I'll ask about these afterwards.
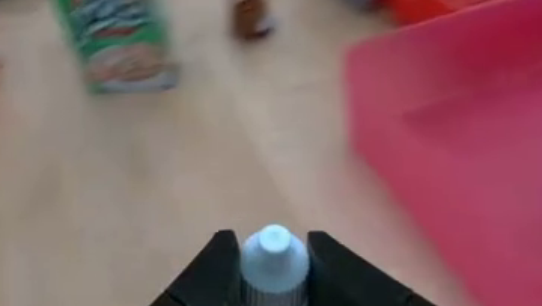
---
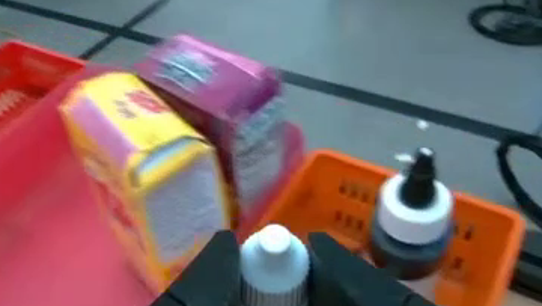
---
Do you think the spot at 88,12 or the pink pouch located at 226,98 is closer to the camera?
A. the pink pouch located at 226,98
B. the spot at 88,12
A.
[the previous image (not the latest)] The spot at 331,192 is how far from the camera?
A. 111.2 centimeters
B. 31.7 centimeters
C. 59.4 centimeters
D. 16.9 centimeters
B.
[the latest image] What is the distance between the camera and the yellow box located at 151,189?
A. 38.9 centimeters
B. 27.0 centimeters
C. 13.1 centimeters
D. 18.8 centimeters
D.
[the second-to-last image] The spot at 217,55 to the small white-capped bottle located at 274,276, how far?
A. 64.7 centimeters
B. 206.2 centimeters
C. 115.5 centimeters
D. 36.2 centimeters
D.
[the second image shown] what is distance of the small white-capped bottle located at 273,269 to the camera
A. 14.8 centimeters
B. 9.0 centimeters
B.
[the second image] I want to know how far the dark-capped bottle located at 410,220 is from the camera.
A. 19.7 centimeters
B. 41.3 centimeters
A.
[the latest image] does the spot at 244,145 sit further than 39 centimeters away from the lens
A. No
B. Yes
A.
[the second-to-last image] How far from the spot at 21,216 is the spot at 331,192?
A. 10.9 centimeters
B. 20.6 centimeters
B.
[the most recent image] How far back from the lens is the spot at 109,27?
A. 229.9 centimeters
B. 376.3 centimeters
A.
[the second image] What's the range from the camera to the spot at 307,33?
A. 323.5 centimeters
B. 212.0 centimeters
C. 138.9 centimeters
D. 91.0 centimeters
B.
